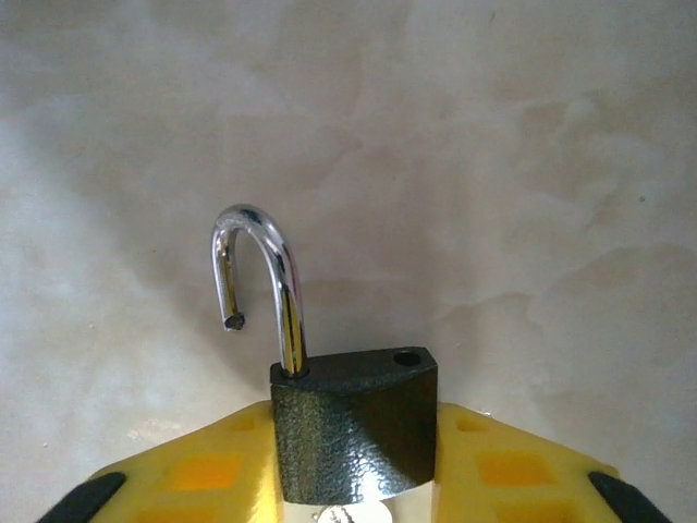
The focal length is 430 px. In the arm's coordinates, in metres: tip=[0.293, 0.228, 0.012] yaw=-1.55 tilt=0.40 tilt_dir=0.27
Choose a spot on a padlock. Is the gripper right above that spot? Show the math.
Padlock: at (354, 420)
Where the gripper would land: (351, 428)
Gap right in the image ~ 0.002 m
Gap up in the image ~ 0.007 m
Image right, in the arm's axes = (cos(yaw), sin(yaw)) = (cos(-1.55), sin(-1.55)) = (0.021, -1.000)
Image up, in the arm's axes = (-sin(yaw), cos(yaw)) = (1.000, 0.021)
Move = gap right * image right + gap up * image up = 0.002 * (0.021, -1.000) + 0.007 * (1.000, 0.021) = (0.007, -0.002) m
Goal = tip + move = (0.293, 0.228) + (0.007, -0.002) = (0.300, 0.226) m
Distance to move = sqrt(0.007**2 + (-0.002)**2) = 0.007 m
Lined up (within 0.02 m)? 0.007 < 0.02, so yes
